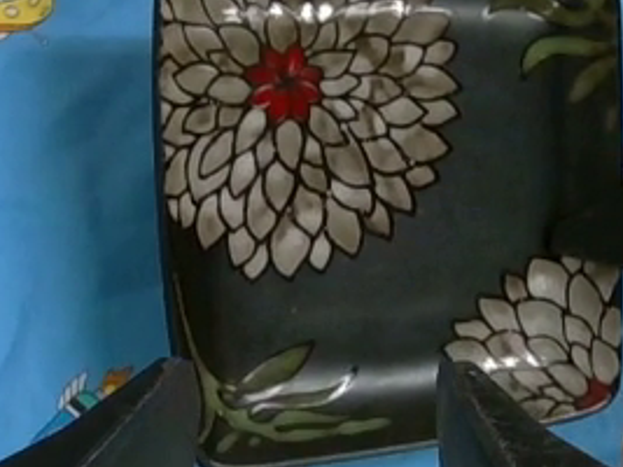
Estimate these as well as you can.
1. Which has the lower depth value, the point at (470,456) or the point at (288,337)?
the point at (470,456)
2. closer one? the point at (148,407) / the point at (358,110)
the point at (148,407)
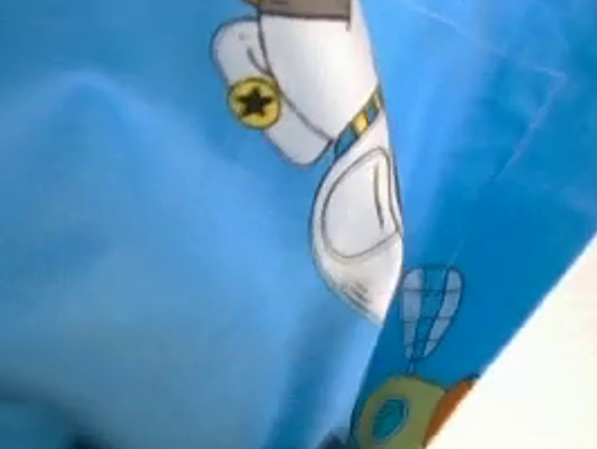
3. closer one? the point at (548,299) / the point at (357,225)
the point at (357,225)
